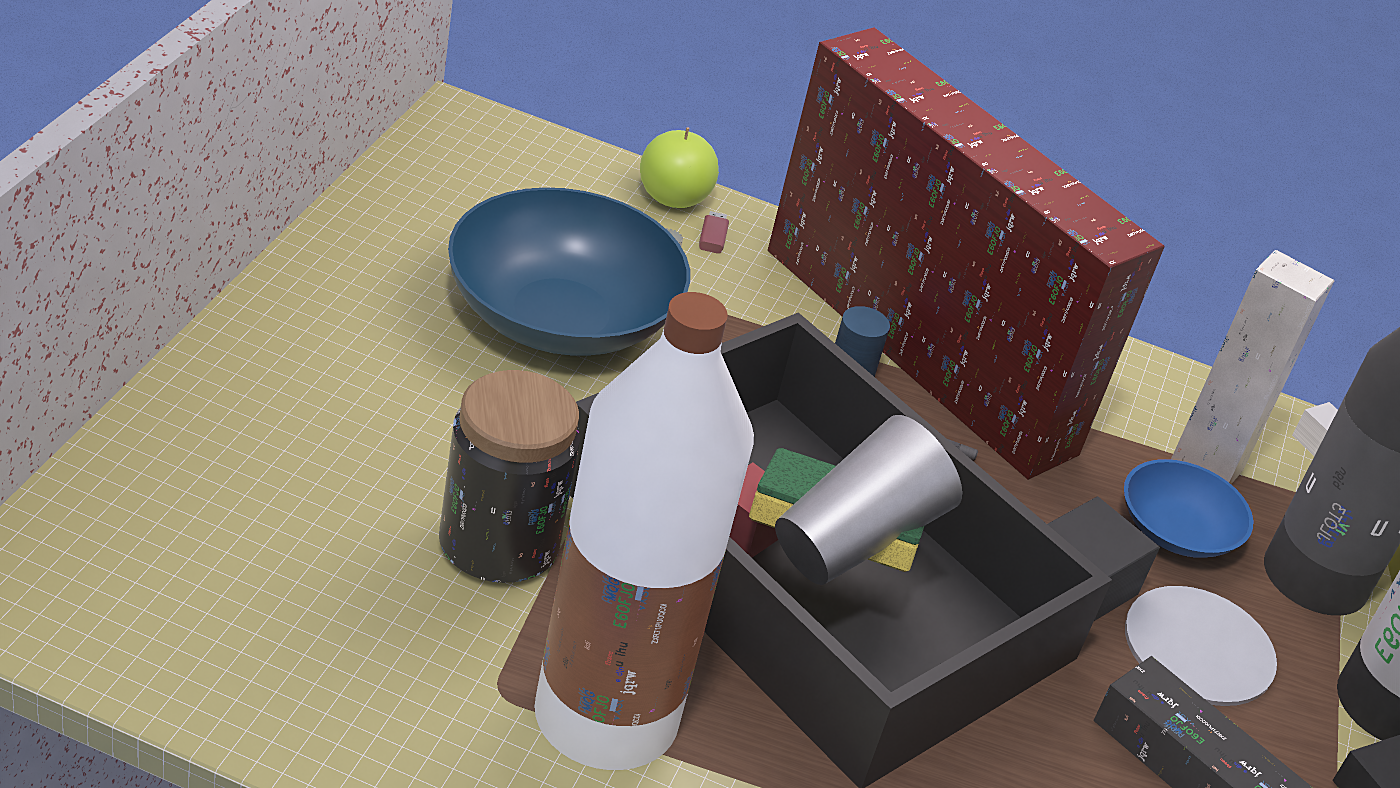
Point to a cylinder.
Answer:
(863,336)

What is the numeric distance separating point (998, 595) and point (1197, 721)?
0.16m

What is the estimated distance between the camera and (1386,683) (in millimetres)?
1280

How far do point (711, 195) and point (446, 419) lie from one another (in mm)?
367

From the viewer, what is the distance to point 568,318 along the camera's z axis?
1.48 m

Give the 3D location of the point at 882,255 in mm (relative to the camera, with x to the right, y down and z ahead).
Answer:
(135, -103, 1484)

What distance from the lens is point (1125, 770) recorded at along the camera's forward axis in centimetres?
124.2

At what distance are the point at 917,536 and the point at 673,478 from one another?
0.878 feet

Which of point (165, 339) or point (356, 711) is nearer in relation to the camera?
point (356, 711)

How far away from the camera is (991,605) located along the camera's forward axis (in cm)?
132.8

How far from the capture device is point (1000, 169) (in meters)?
1.38

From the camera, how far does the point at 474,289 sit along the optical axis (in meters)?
1.46

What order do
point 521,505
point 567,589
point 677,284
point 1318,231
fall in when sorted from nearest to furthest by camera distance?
point 567,589, point 521,505, point 677,284, point 1318,231

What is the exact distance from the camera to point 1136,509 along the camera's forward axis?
1420 millimetres

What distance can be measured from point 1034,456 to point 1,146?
5.980 feet

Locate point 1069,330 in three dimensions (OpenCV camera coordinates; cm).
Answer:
(25.1, -4.3, 135.8)

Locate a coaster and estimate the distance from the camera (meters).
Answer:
(1203,643), 1.335 meters

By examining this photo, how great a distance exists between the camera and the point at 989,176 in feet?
4.50

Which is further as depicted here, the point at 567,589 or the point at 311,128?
the point at 311,128
